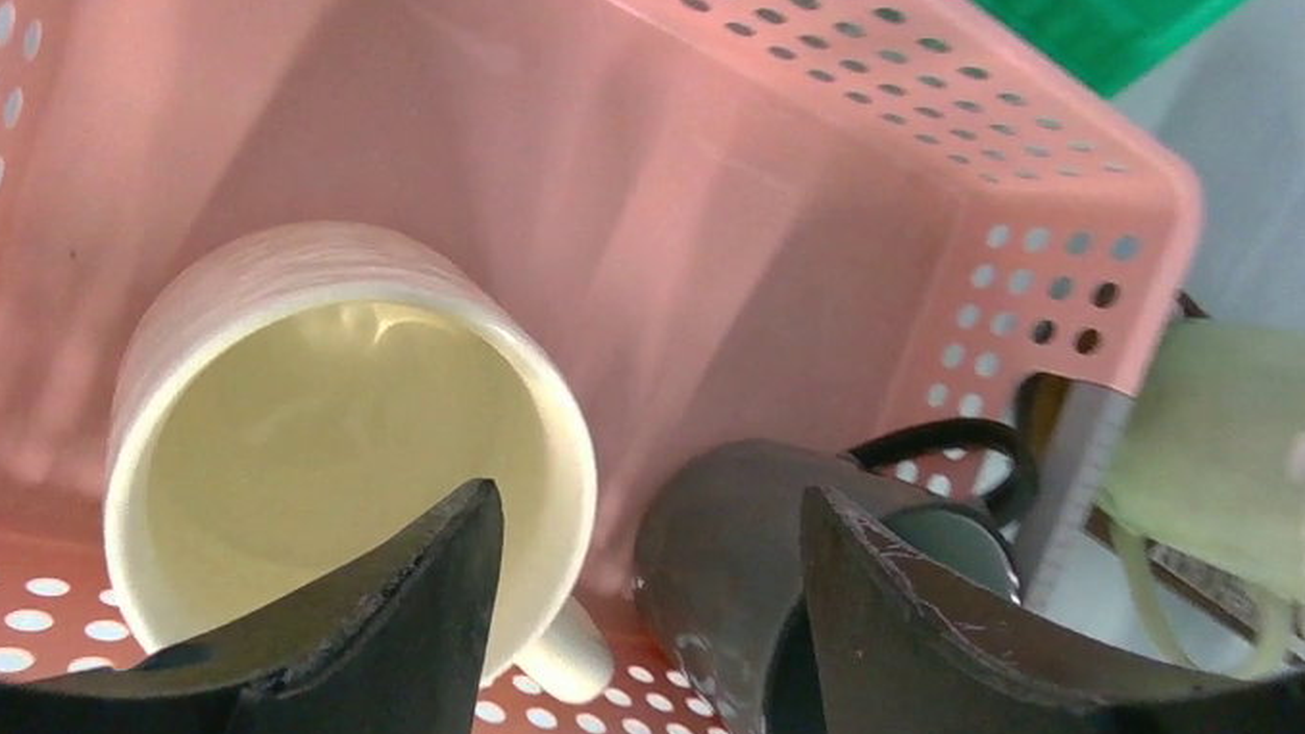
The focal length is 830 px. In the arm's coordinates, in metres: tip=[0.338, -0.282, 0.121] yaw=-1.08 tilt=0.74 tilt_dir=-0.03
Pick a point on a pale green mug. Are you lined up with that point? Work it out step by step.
Pale green mug: at (1288, 469)
Where the gripper would land if lowered straight down: (595, 470)
Error right in the picture ≈ 0.209 m
Error up in the picture ≈ -0.022 m
Picture right, in the arm's axes = (cos(yaw), sin(yaw)) = (cos(-1.08), sin(-1.08)) = (0.471, -0.882)
Picture up, in the arm's axes = (-sin(yaw), cos(yaw)) = (0.882, 0.471)
Move = error right * picture right + error up * picture up = 0.209 * (0.471, -0.882) + (-0.022) * (0.882, 0.471) = (0.079, -0.195) m
Goal = tip + move = (0.338, -0.282) + (0.079, -0.195) = (0.417, -0.477) m
Length of the move = sqrt(0.079^2 + (-0.195)^2) = 0.210 m
Lined up (within 0.02 m)? 0.210 >= 0.02, so no
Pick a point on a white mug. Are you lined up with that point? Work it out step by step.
White mug: at (337, 387)
Where the gripper would land if lowered straight down: (595, 470)
Error right in the picture ≈ -0.045 m
Error up in the picture ≈ 0.006 m
Picture right, in the arm's axes = (cos(yaw), sin(yaw)) = (cos(-1.08), sin(-1.08)) = (0.471, -0.882)
Picture up, in the arm's axes = (-sin(yaw), cos(yaw)) = (0.882, 0.471)
Move = error right * picture right + error up * picture up = -0.045 * (0.471, -0.882) + 0.006 * (0.882, 0.471) = (-0.016, 0.043) m
Goal = tip + move = (0.338, -0.282) + (-0.016, 0.043) = (0.322, -0.239) m
Length of the move = sqrt((-0.016)^2 + 0.043^2) = 0.046 m
Lined up (within 0.02 m)? 0.046 >= 0.02, so no
